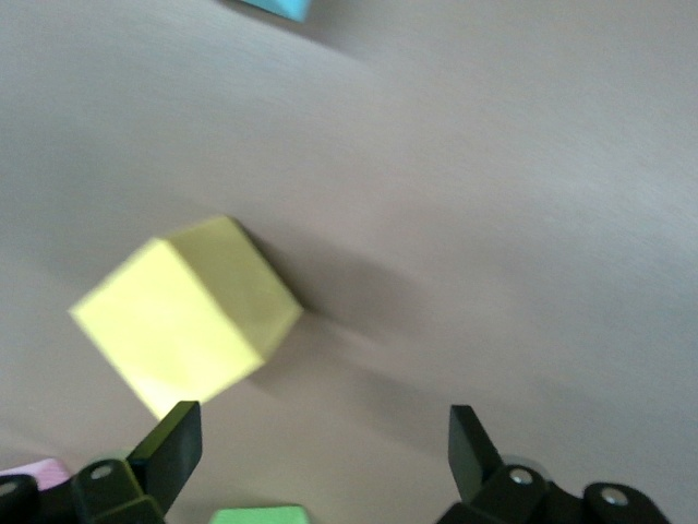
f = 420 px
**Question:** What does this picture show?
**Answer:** A yellow block sits on a plain grey surface in front of two black gripper fingers, with parts of blue, green and pink objects at the edges of the view.

**Question:** Along the viewing direction, how far away is the point at (273, 302)? [centimetres] A rough figure will do.
**Answer:** 20 centimeters

**Question:** Estimate the camera's range to the point at (224, 207). [centimetres] A rough figure will do.
**Answer:** 22 centimeters

**Question:** Depth of the yellow block seen at (187, 311) from the viewer? [centimetres] A rough figure will do.
**Answer:** 17 centimeters

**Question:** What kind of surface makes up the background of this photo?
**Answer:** A plain, smooth grey surface

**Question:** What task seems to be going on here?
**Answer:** Picking up or sorting coloured blocks

